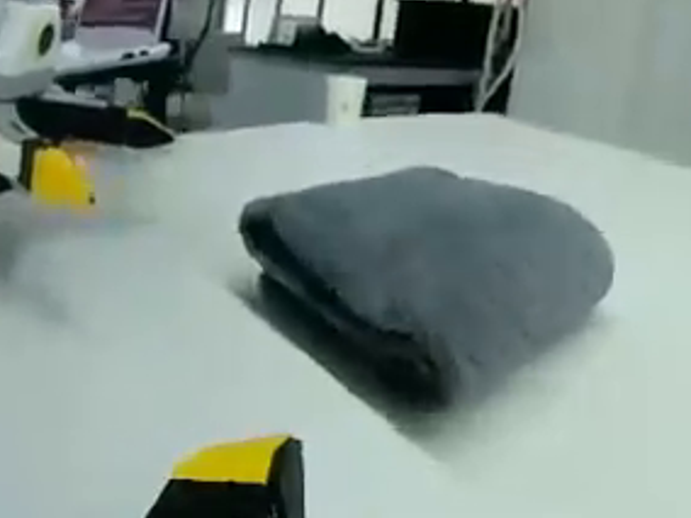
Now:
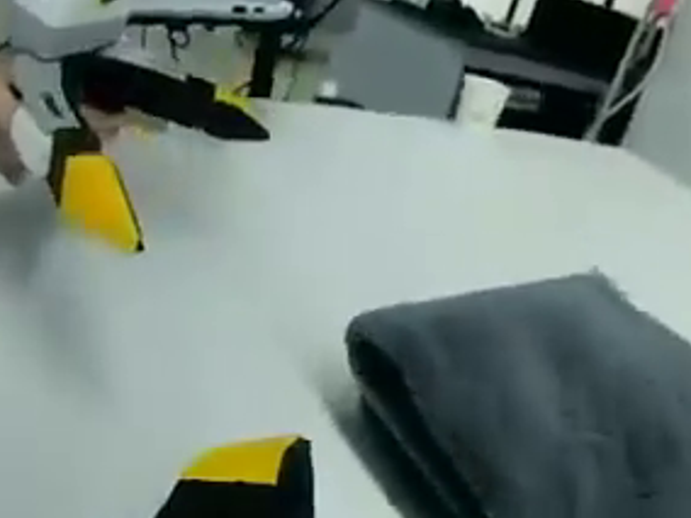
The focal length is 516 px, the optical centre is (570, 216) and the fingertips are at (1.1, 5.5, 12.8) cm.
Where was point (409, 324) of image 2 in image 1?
[282, 202]
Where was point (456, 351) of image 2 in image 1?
[318, 210]
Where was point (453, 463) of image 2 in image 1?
[321, 277]
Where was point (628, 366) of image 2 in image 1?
[460, 206]
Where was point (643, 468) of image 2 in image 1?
[479, 265]
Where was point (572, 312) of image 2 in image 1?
[412, 185]
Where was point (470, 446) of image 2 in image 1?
[333, 268]
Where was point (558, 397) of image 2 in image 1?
[404, 231]
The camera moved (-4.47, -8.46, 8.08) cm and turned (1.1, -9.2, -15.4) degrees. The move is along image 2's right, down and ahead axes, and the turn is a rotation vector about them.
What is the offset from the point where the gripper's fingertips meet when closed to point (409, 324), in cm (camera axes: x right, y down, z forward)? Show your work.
Match in image 1: (282, 202)
Lens distortion: too large to triangulate
Depth ≈ 21.0 cm
Right of the camera ≈ -6.9 cm
Down from the camera ≈ 4.6 cm
From the fingertips = (right, down, depth) - fingertips = (-6.9, 4.6, 21.0) - (1.1, 5.5, 12.8) = (-8.0, -0.9, 8.2) cm
Would the fingertips close on that exact spot? no
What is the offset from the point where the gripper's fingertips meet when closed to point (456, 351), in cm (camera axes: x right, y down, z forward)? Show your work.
Match in image 1: (318, 210)
Lens distortion: large, but it mostly cancels out here
Corrected for the turn = (318, 210) rotated by (-1.1, 9.2, 15.4) degrees = (422, 168)
Parallax in y = 168 - 351 = -183 px
Pixels from centre = 168 - 216 = -48 px
Depth = (focal length × move down - pixels from centre × move ahead) / parallax = (516 × (-8.46) - (-48) × 8.08) / (-183) = (-4365.36 - (-387.84)) / (-183) = -3977.52 / (-183) = 21.7 cm
Right of the camera ≈ -5.0 cm
Down from the camera ≈ 5.9 cm
From the fingertips = (right, down, depth) - fingertips = (-5.0, 5.9, 21.7) - (1.1, 5.5, 12.8) = (-6.1, 0.4, 8.9) cm
Would the fingertips close on that exact spot? no
